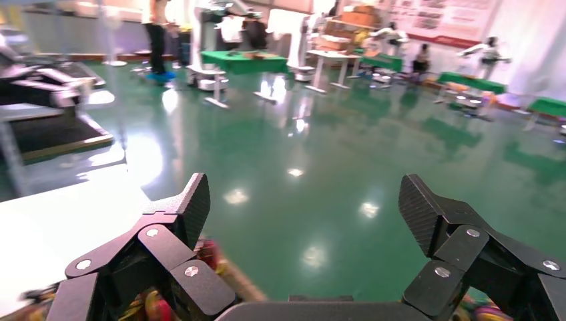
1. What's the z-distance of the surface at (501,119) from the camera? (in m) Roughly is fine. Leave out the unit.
5.3
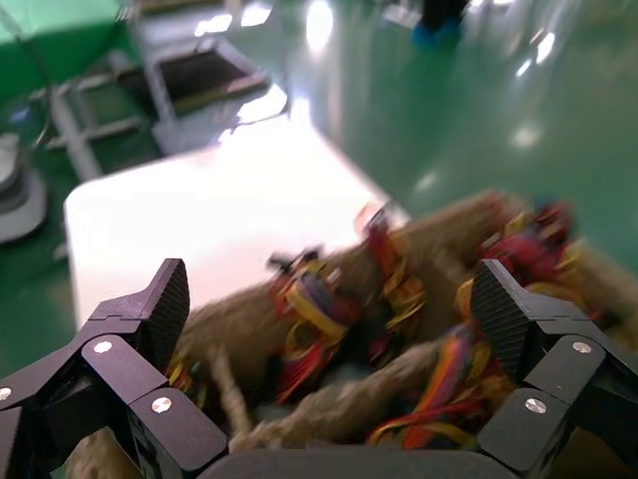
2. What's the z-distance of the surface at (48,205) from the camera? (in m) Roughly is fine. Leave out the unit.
2.0
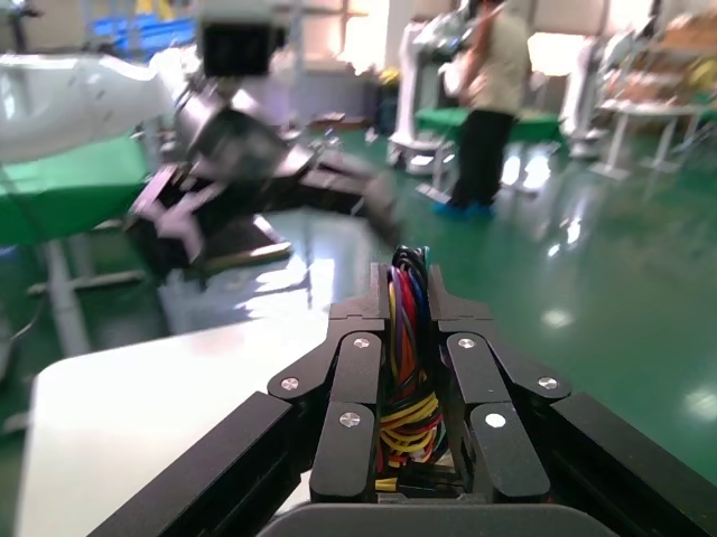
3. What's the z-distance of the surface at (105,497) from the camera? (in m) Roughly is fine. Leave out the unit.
0.7
